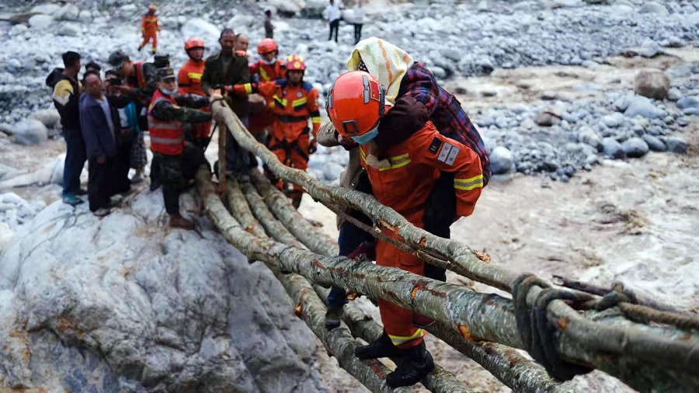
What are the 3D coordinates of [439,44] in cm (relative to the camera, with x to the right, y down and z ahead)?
(221, -371, 1544)

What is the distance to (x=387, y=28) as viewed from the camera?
17219 mm

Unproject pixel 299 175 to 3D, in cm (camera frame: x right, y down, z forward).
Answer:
(-32, -13, 404)

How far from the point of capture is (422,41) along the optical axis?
1572 cm

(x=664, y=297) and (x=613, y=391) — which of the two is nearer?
(x=613, y=391)

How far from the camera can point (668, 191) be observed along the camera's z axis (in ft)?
26.2

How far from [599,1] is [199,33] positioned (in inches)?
500

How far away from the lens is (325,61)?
13.2 m

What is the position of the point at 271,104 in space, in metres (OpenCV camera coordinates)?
(-0.76, -0.90, 6.15)

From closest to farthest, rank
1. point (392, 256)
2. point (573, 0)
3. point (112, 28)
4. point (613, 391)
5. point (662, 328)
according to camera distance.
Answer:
1. point (662, 328)
2. point (392, 256)
3. point (613, 391)
4. point (112, 28)
5. point (573, 0)

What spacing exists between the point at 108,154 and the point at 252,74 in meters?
1.74

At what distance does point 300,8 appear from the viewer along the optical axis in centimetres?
1828

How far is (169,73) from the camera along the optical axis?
504 centimetres

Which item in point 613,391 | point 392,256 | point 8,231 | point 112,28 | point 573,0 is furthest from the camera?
point 573,0

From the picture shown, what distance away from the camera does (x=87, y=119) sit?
527cm

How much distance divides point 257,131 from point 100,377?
2.76m

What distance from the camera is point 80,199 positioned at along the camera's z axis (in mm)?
5770

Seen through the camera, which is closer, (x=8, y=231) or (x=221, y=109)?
(x=221, y=109)

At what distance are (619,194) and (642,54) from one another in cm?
871

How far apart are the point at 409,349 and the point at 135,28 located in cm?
1523

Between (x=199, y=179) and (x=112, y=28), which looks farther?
(x=112, y=28)

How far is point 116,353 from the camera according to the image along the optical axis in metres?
4.73

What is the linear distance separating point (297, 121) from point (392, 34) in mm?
11059
